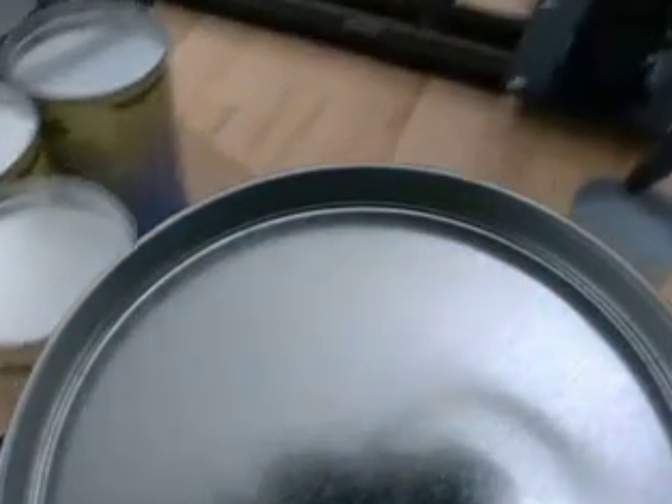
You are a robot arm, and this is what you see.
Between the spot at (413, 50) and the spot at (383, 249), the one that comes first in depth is the spot at (383, 249).
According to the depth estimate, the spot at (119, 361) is 7.1cm from the camera.
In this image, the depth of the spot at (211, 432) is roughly 6.8cm.
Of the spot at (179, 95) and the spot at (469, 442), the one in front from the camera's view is the spot at (469, 442).
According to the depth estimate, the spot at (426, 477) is 6.7cm from the camera.
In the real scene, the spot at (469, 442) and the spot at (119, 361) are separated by 3.7cm, point to point.
